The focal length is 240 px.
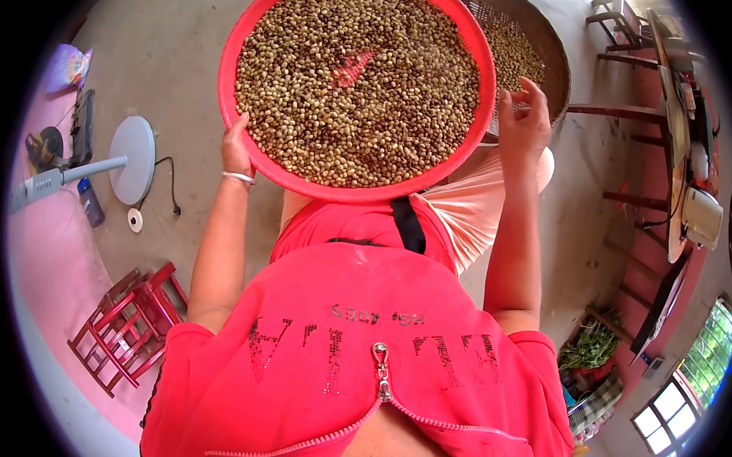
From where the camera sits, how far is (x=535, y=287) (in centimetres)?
27.2

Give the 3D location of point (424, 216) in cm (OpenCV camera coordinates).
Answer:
(9.5, -1.9, 39.0)

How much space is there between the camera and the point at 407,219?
338 millimetres

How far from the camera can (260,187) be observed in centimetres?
83.5

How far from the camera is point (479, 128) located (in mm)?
379

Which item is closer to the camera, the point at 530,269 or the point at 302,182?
the point at 530,269

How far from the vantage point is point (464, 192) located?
0.457 m

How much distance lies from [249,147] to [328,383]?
0.363m

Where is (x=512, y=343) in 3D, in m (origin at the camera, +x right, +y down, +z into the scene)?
(0.143, 0.114, 0.188)

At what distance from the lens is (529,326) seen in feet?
0.850

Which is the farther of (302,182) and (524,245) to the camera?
(302,182)

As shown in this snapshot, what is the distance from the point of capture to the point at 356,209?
35.8 cm

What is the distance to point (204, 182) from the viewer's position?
83.6 centimetres

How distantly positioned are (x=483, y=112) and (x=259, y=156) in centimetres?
40.0

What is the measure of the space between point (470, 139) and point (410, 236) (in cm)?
21.8

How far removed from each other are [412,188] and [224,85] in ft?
1.206

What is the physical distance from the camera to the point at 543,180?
0.408 metres

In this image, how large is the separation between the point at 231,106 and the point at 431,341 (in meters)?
0.433

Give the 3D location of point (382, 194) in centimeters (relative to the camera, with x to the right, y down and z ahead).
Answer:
(2.6, -5.3, 38.0)

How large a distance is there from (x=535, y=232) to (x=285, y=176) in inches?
15.16
